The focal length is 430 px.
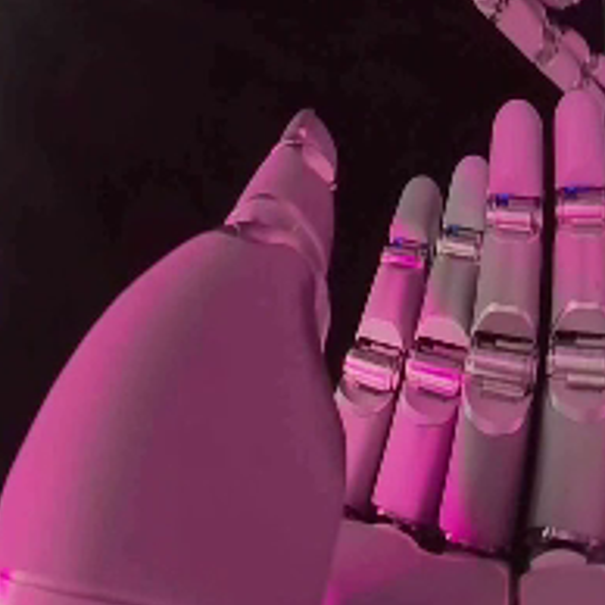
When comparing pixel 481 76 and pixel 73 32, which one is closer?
pixel 481 76

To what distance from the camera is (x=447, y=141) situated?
54.3cm

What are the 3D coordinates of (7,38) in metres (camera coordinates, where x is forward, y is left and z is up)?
(0.825, 0.736, 0.520)

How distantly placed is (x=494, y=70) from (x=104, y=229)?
0.636 meters

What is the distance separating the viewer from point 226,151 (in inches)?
24.42

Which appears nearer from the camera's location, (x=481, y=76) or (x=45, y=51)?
(x=481, y=76)

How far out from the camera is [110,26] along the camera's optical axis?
72.9cm

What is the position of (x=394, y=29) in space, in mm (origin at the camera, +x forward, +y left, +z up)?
(584, -142, 328)

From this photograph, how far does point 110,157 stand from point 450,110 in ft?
1.813

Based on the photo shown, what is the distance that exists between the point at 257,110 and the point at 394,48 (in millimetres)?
221

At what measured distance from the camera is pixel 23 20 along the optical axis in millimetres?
820

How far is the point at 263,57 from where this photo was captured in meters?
0.630

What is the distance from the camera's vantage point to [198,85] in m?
0.651

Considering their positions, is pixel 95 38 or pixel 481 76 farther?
pixel 95 38

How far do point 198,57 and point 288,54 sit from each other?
16.2 cm

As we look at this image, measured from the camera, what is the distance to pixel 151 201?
2.096 feet

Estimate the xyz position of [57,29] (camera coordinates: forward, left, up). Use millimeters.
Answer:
(774, 544, 482)

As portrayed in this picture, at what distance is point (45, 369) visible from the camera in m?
0.645

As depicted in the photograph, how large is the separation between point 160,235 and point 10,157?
44.0 centimetres

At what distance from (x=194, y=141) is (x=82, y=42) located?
1.244 ft

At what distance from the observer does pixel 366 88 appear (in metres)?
0.582
